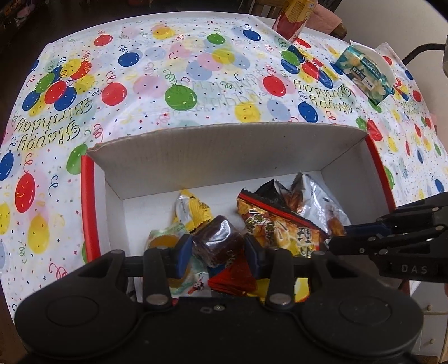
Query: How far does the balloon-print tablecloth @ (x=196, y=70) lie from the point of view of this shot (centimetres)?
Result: 29.9
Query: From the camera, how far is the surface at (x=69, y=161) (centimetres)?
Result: 21.2
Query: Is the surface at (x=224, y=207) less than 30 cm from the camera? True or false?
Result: True
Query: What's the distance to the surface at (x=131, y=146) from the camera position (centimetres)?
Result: 13.3
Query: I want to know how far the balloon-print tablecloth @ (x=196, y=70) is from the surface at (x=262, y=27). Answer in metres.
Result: 0.251
